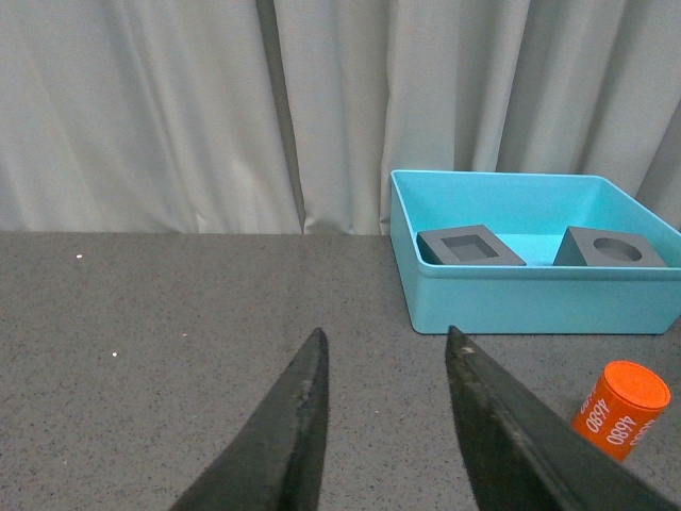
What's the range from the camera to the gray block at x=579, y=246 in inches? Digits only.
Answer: 19.7
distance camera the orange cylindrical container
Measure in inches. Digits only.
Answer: 12.7
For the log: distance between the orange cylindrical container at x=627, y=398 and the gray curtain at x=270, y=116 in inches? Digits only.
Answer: 19.1
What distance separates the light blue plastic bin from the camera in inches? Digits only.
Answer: 25.5
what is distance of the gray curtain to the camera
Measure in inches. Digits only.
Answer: 21.7
